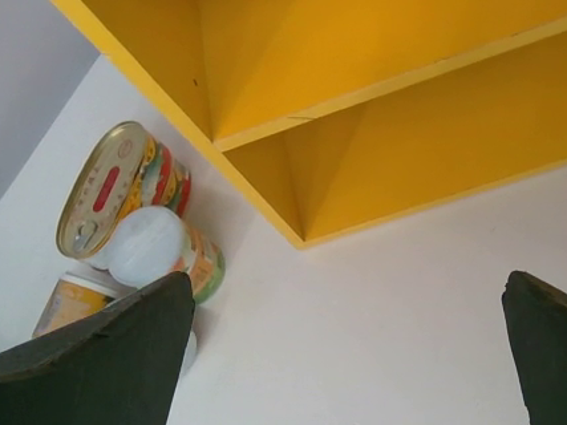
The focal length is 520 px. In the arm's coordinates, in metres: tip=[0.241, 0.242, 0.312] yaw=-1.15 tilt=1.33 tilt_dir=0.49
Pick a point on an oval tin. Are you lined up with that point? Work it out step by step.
Oval tin: at (110, 185)
Where the gripper would land, going straight down: (449, 395)
Error right in the image ≈ -0.303 m
Error up in the image ≈ 0.197 m
Image right, in the arm's axes = (cos(yaw), sin(yaw)) = (cos(-1.15), sin(-1.15)) = (0.408, -0.913)
Image up, in the arm's axes = (-sin(yaw), cos(yaw)) = (0.913, 0.408)
Move = error right × image right + error up × image up = -0.303 × (0.408, -0.913) + 0.197 × (0.913, 0.408) = (0.056, 0.357) m
Goal = tip + move = (0.241, 0.242) + (0.056, 0.357) = (0.297, 0.599) m
Distance to move = √(0.056² + 0.357²) = 0.361 m
Lined up (within 0.02 m)? 0.361 ≥ 0.02, so no
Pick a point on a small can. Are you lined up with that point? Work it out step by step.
Small can: at (158, 247)
Where the gripper would land, going straight down: (449, 395)
Error right in the image ≈ -0.233 m
Error up in the image ≈ 0.122 m
Image right, in the arm's axes = (cos(yaw), sin(yaw)) = (cos(-1.15), sin(-1.15)) = (0.408, -0.913)
Image up, in the arm's axes = (-sin(yaw), cos(yaw)) = (0.913, 0.408)
Move = error right × image right + error up × image up = -0.233 × (0.408, -0.913) + 0.122 × (0.913, 0.408) = (0.016, 0.263) m
Goal = tip + move = (0.241, 0.242) + (0.016, 0.263) = (0.257, 0.505) m
Distance to move = √(0.016² + 0.263²) = 0.263 m
Lined up (within 0.02 m)? 0.263 ≥ 0.02, so no
